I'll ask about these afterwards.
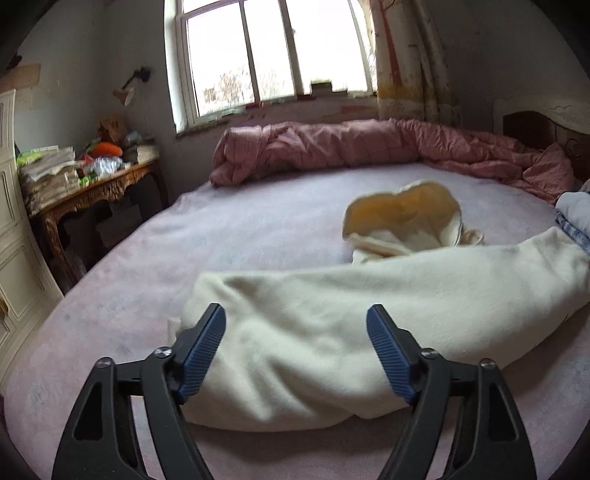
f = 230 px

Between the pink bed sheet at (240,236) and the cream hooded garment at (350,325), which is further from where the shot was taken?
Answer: pink bed sheet
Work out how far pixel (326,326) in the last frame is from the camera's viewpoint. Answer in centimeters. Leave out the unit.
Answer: 17.2
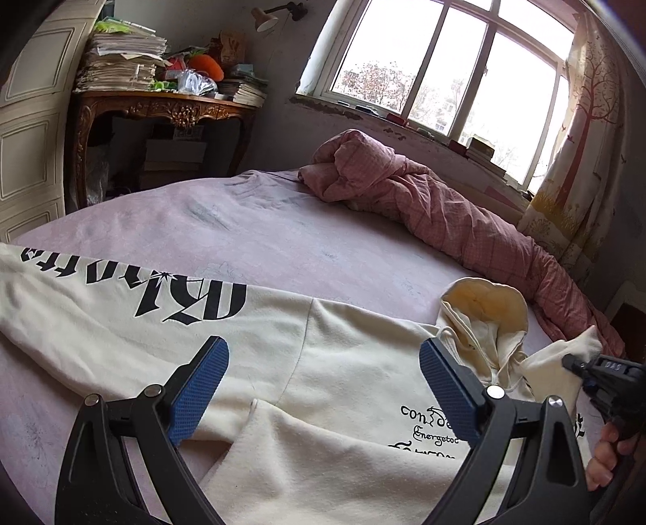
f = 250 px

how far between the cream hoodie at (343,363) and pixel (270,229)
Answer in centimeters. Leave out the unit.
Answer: 29.8
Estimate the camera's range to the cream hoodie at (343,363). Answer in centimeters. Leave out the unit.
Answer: 24.9
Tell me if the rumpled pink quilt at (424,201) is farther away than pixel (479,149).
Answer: No
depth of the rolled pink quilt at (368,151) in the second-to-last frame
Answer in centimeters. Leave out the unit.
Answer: 88.0
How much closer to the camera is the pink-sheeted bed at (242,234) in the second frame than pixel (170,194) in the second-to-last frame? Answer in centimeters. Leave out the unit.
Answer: 91.6
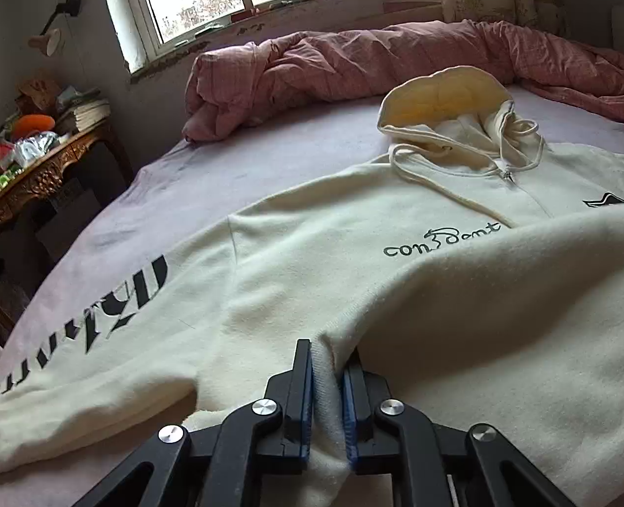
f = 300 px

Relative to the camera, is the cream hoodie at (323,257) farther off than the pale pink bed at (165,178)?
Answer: No
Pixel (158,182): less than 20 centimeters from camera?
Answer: No
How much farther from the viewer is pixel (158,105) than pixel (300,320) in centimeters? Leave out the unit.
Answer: 81.5
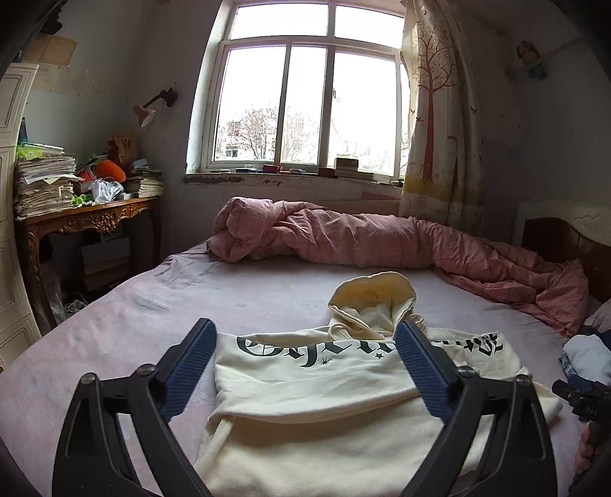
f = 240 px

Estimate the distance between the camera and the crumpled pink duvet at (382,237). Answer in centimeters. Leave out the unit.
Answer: 91.1
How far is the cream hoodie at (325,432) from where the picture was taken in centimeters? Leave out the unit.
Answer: 23.6
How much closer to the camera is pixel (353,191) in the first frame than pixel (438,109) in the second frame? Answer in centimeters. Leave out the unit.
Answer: 33.7
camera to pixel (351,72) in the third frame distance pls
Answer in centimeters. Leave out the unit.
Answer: 65.1
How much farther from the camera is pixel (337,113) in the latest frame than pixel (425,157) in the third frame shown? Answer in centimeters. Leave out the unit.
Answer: 89.9
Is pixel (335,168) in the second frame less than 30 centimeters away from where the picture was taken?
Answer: No
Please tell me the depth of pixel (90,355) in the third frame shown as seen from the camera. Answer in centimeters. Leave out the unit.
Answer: 21.6
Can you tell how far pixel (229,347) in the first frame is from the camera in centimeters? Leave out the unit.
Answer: 16.7
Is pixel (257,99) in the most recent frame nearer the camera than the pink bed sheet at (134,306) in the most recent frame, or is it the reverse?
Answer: pink bed sheet at (134,306) in the most recent frame
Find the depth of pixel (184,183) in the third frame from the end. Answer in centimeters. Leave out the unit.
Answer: 49.6
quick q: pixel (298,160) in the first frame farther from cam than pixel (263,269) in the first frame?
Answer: Yes
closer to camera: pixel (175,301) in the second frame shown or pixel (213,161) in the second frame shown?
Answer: pixel (175,301) in the second frame shown
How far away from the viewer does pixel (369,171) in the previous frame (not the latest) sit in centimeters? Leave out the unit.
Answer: 32.2
